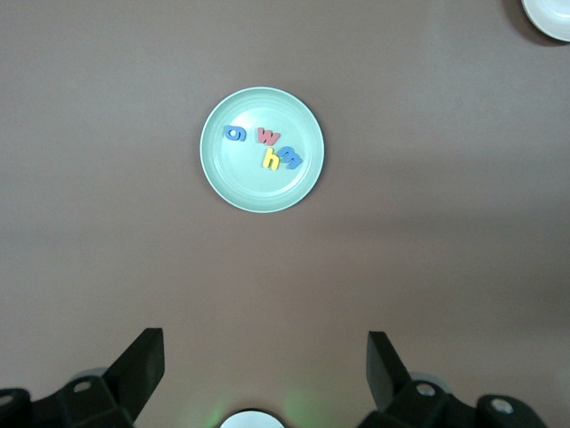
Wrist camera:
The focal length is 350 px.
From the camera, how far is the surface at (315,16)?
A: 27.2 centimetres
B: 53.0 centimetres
B
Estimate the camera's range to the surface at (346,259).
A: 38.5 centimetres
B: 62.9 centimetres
B
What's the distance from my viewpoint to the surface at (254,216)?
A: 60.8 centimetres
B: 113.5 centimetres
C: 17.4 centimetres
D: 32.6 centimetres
A
